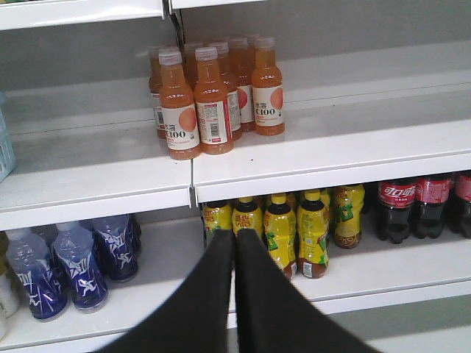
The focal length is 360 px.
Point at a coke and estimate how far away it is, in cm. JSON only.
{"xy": [396, 194], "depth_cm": 81.4}
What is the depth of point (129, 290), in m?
0.81
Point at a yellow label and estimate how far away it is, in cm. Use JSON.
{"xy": [280, 226], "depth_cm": 73.5}
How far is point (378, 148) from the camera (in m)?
0.68
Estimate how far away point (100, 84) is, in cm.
85.8
